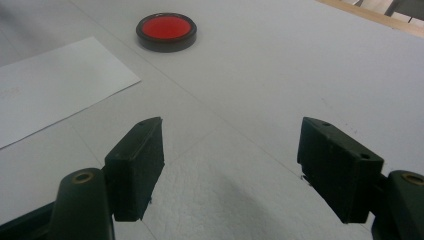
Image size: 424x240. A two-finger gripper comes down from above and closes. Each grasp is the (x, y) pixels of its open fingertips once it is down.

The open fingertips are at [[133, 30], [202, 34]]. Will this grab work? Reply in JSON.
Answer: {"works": true}

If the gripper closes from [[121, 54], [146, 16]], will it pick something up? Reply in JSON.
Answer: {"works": false, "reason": "slips"}

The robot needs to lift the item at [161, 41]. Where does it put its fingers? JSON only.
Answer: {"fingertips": [[127, 37], [204, 32]]}

